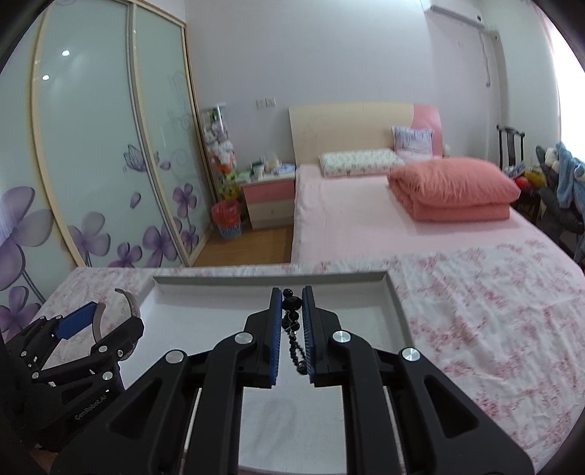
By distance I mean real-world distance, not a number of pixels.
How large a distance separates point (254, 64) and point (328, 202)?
5.043 feet

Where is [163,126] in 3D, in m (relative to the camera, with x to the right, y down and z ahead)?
(-0.971, -0.844, 1.360)

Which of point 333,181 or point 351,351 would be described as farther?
point 333,181

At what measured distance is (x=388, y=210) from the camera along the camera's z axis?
1.10m

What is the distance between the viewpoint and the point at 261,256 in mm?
1679

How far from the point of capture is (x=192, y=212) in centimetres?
180.4

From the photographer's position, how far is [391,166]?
4.999 ft

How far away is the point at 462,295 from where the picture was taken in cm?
22.1

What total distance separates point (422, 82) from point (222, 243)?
98.30 inches

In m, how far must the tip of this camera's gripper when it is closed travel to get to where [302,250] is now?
0.79

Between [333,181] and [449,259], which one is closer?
[449,259]

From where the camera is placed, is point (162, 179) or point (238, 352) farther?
point (162, 179)

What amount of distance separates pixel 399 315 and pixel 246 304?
179 mm

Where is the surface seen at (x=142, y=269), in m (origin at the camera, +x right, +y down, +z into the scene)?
(-0.296, 0.064, 0.375)

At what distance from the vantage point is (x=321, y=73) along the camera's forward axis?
64.37 inches

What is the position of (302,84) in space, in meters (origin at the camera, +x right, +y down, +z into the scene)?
(0.098, -1.385, 1.701)

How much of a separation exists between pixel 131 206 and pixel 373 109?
6.737 ft

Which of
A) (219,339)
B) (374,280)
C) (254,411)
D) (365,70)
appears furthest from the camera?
(365,70)

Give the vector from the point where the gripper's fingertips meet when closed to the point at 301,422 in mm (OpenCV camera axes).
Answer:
(7, 117, 11)

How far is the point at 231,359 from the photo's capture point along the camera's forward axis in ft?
0.21

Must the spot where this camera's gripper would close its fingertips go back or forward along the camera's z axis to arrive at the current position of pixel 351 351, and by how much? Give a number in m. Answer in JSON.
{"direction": "back", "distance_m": 0.063}

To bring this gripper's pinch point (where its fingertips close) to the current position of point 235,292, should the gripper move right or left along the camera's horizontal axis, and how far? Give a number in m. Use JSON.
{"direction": "left", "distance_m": 0.074}

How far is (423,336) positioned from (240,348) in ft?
0.69

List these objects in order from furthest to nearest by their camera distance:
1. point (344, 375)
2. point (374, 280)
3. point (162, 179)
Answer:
point (162, 179) > point (374, 280) > point (344, 375)

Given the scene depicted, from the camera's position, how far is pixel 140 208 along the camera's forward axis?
117.7 centimetres

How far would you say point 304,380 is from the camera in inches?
6.98

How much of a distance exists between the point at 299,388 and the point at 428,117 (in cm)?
237.0
